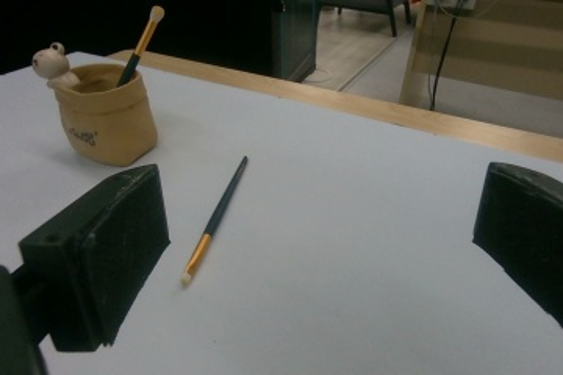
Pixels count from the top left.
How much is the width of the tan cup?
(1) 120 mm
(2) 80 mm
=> 2
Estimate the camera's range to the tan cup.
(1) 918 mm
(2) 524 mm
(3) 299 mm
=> 3
